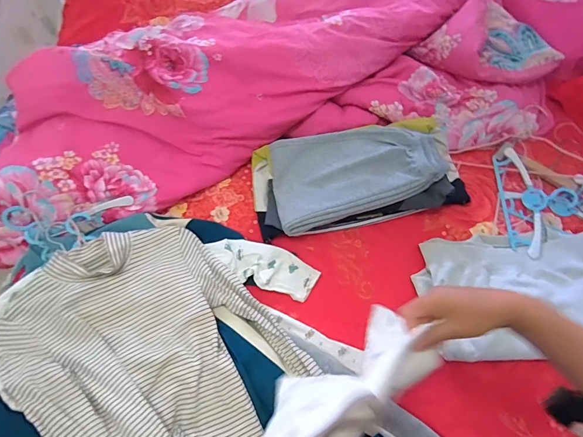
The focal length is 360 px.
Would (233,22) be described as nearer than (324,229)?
No

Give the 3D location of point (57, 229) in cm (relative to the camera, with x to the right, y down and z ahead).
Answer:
(-49.7, 2.3, 80.2)

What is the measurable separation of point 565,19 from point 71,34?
149.7 cm

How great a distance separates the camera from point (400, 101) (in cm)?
87.1

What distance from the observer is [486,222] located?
0.802m

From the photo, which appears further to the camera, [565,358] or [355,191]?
[355,191]

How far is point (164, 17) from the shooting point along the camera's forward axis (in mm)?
1201

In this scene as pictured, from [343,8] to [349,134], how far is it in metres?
0.406

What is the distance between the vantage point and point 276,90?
861 millimetres

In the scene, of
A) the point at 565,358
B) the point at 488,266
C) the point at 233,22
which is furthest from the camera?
the point at 233,22

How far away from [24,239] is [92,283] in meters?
0.196

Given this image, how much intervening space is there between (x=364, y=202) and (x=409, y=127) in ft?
0.795

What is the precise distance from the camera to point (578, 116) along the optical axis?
0.854m

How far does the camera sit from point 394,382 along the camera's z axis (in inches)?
13.42

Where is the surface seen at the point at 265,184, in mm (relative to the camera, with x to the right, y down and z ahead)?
(-58, -80, 848)

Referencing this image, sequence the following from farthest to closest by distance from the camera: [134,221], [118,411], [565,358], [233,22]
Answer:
1. [233,22]
2. [134,221]
3. [118,411]
4. [565,358]

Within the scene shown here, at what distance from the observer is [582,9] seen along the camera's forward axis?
947mm

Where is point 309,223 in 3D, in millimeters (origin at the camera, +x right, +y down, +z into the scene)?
(41, 11, 770)

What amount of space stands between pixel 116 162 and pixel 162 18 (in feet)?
2.085

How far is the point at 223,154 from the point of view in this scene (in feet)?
2.889

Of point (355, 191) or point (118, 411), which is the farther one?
point (355, 191)

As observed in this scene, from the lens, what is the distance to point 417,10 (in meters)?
0.874

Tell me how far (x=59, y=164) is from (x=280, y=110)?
0.498 metres
